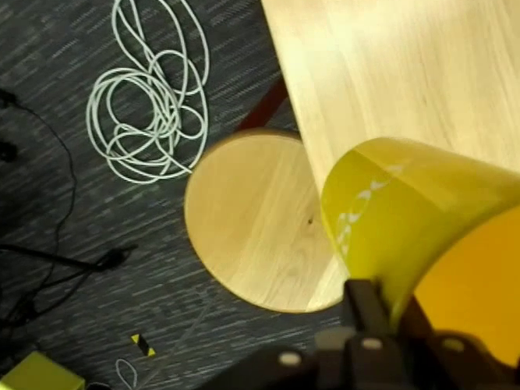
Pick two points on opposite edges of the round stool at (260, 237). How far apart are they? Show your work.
Real size ≈ 32.5 cm
Edge pixels: (228, 137), (285, 312)
Size in the image = √((285 − 228)² + (312 − 137)²) = 184 px
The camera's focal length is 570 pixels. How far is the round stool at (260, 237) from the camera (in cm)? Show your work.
Distance from the camera = focal length × real size ÷ size in the image = 570 × 32.5 ÷ 184 = 100.7 cm
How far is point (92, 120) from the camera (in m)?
1.76
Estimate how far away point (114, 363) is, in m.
2.29
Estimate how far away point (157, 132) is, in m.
1.71
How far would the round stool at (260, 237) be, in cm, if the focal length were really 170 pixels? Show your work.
Distance from the camera = focal length × real size ÷ size in the image = 170 × 32.5 ÷ 184 = 30.0 cm
